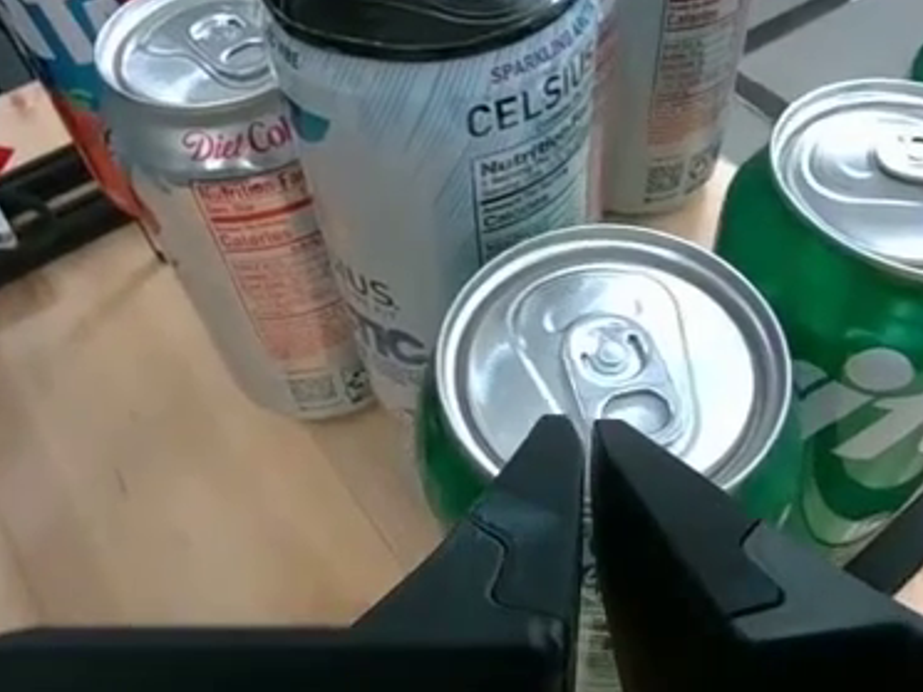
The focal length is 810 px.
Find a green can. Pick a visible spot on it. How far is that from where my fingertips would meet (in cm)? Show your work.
Where the fingertips would meet: pixel (600, 458), depth ≈ 10.9 cm
Green can: pixel (609, 380), depth ≈ 12.1 cm
Ahead = object depth − fingertip depth = 12.1 − 10.9 = 1.2 cm
Right of the fingertips ≈ 0.3 cm
Down from the fingertips ≈ -1.0 cm
Distance = √(ahead² + right² + down²) = √(1.2² + 0.3² + (-1.0)²) = 1.6 cm
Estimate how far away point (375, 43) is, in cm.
11.6
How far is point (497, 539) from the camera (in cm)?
7.1
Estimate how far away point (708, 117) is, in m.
0.27
